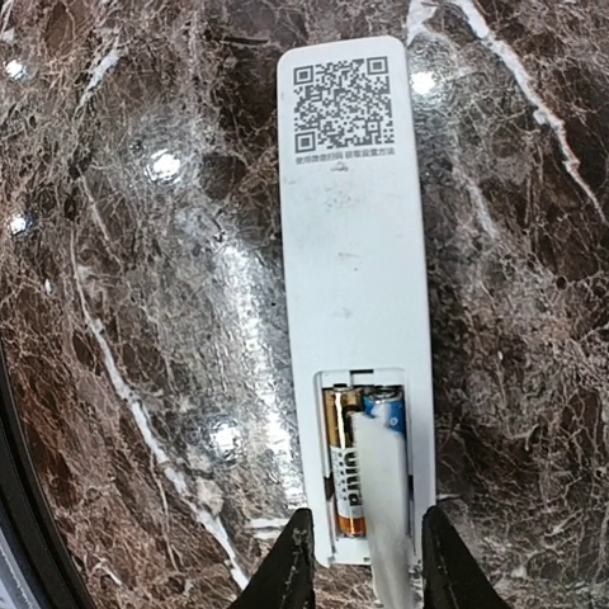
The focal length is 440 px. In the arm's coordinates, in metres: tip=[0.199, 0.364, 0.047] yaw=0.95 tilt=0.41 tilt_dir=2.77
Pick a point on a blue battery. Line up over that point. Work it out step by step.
Blue battery: at (385, 400)
Where the gripper would land: (372, 504)
Error right in the picture ≈ 0.002 m
Error up in the picture ≈ 0.028 m
Picture right, in the arm's axes = (cos(yaw), sin(yaw)) = (cos(0.95), sin(0.95)) = (0.582, 0.813)
Picture up, in the arm's axes = (-sin(yaw), cos(yaw)) = (-0.813, 0.582)
Move = error right · picture right + error up · picture up = 0.002 · (0.582, 0.813) + 0.028 · (-0.813, 0.582) = (-0.022, 0.018) m
Target = tip + move = (0.199, 0.364) + (-0.022, 0.018) = (0.177, 0.382) m
Distance to move = √((-0.022)² + 0.018²) = 0.028 m
Lined up before the move (within 0.02 m)? 0.028 ≥ 0.02, so no
